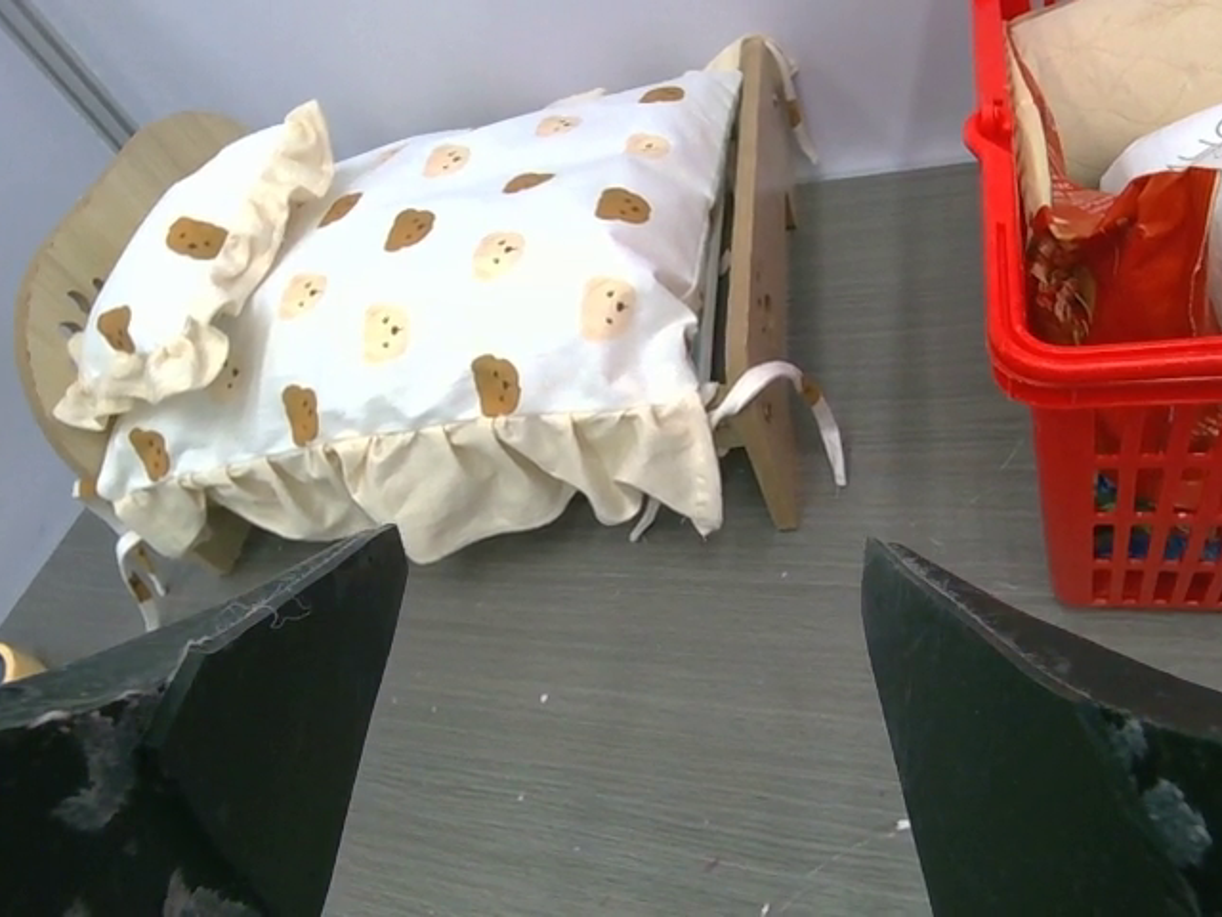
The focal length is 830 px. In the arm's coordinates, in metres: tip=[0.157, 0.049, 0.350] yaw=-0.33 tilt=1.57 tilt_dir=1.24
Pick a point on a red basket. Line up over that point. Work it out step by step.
Red basket: at (1194, 524)
Going straight down, the gripper lands: below the picture
Offset right in the picture ≈ 0.171 m
Offset up in the picture ≈ 0.122 m
Picture right, in the arm's axes = (cos(yaw), sin(yaw)) = (cos(-0.33), sin(-0.33)) = (0.946, -0.324)
Picture up, in the arm's axes = (-sin(yaw), cos(yaw)) = (0.324, 0.946)
Move = offset right × picture right + offset up × picture up = 0.171 × (0.946, -0.324) + 0.122 × (0.324, 0.946) = (0.201, 0.060) m
New position = tip + move = (0.157, 0.049) + (0.201, 0.060) = (0.358, 0.109) m
Length of the move = √(0.201² + 0.060²) = 0.210 m
Lined up already (within 0.02 m)? 0.210 ≥ 0.02, so no
